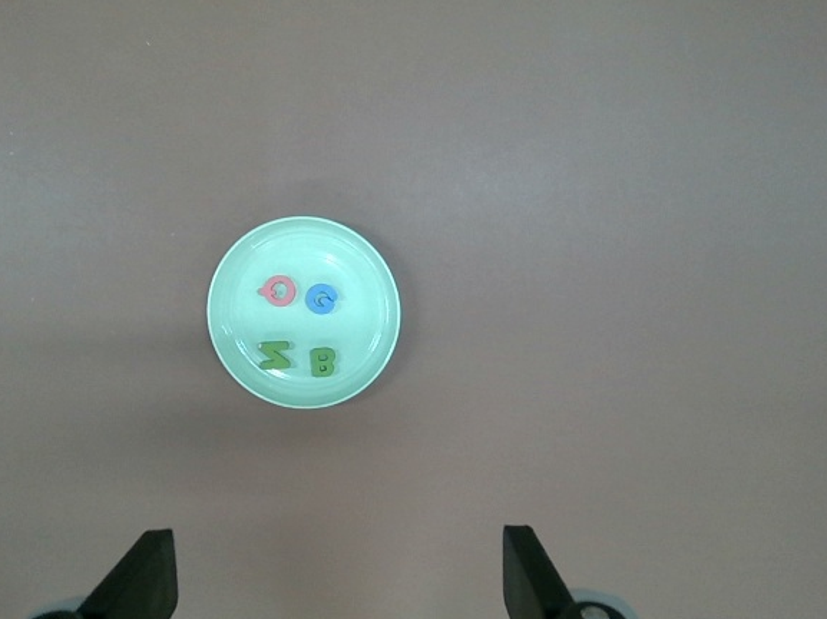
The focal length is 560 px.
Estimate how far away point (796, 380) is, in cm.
59.0
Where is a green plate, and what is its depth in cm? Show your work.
Position in the image: (304, 307)
Opposite edges: (207, 312), (399, 312)
Span in the image = 399 - 207 = 192 px
True span ≈ 19.7 cm
Distance from the camera = focal length * true span / span in the image = 560 * 19.7 / 192 = 57.5 cm
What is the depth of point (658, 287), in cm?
58.0
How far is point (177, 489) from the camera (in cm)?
62.8
